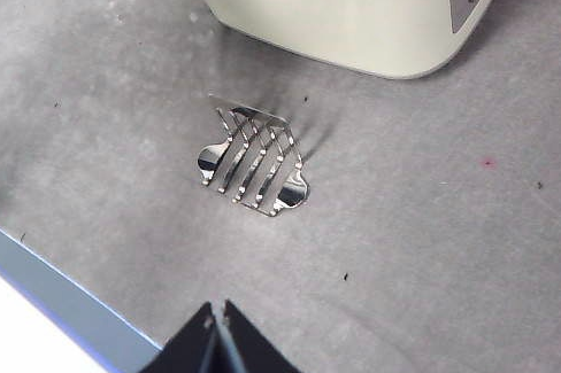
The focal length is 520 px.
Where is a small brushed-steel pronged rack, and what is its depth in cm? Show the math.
Position in the image: (259, 136)
Edge pixels: (241, 204), (269, 114)
Apparent size = sqrt((269 - 241)^2 + (204 - 114)^2) = 94 px
True size: about 8.5 cm
Depth = focal length * true size / apparent size = 520 * 8.5 / 94 = 47.0 cm
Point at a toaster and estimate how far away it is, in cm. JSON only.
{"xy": [386, 9], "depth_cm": 34.2}
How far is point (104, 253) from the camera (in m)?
0.512
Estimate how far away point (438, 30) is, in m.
0.367
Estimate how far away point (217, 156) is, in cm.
48.9
